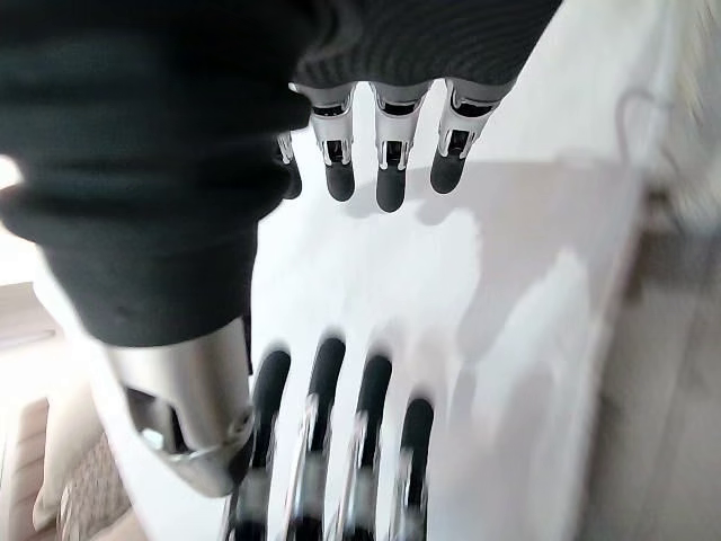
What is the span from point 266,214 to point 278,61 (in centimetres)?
2.6

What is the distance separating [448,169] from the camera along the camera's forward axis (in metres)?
0.182

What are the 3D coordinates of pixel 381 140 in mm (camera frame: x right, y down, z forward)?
(18, -69, 167)

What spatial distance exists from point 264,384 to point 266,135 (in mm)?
112

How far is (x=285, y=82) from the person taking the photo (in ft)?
0.203

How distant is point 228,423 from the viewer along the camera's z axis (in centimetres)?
8.3

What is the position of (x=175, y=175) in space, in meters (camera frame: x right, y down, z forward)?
(-0.025, -0.017, 0.053)

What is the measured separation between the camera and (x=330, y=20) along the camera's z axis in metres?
0.067

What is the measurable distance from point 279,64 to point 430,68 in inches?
1.84

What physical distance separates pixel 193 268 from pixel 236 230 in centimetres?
1.0

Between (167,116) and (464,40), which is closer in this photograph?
(167,116)

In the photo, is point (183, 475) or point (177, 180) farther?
point (183, 475)

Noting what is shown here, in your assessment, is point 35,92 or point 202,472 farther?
point 202,472

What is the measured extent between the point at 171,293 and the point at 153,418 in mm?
31

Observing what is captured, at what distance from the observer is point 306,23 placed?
0.201 ft

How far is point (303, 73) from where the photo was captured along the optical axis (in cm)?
9.4

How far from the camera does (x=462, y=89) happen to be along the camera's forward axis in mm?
123

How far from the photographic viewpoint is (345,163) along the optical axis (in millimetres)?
194

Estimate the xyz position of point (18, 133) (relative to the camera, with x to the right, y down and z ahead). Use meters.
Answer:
(-0.042, -0.020, 0.046)

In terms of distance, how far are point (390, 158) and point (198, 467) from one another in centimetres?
15.8

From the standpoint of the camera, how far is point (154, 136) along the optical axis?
0.048 meters
